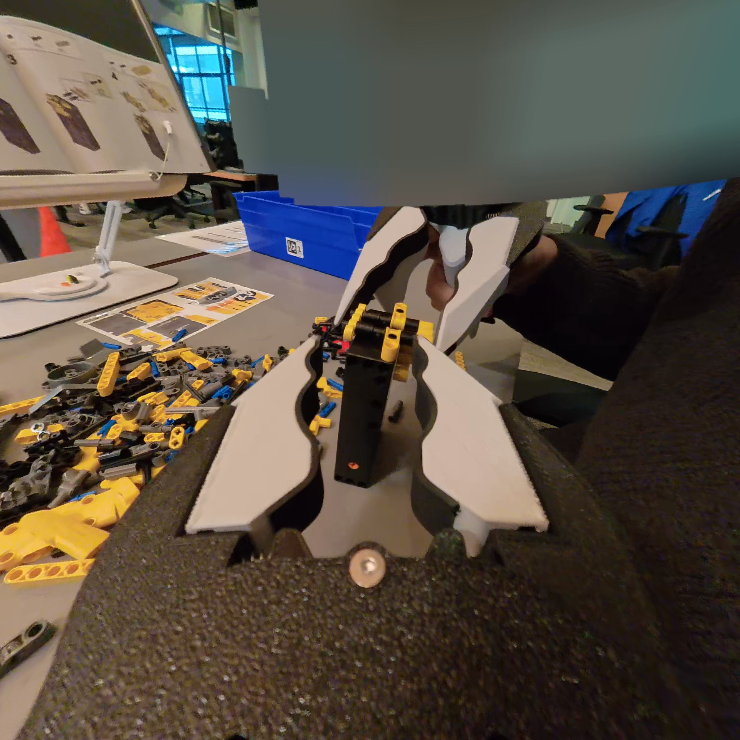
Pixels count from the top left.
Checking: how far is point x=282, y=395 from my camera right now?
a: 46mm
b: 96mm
b
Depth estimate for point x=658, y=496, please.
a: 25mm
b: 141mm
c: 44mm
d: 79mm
b
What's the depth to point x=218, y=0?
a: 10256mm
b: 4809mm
b
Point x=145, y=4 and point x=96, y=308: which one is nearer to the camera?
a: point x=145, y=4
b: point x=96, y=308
b
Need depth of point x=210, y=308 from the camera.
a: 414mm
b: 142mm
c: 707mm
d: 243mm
a
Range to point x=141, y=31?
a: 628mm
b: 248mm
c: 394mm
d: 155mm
c
